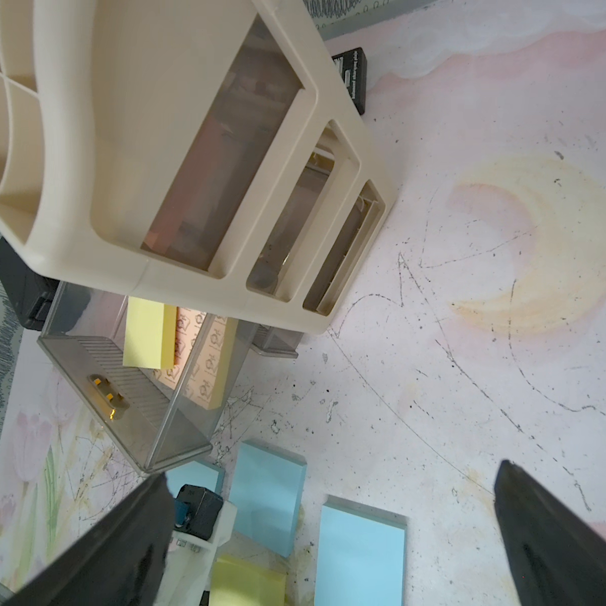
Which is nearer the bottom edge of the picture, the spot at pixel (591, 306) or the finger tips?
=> The finger tips
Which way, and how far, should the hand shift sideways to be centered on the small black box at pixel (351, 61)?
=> Right by 19 mm
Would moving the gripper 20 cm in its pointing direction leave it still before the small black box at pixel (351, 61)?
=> Yes
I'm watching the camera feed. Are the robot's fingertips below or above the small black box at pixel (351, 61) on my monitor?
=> Below
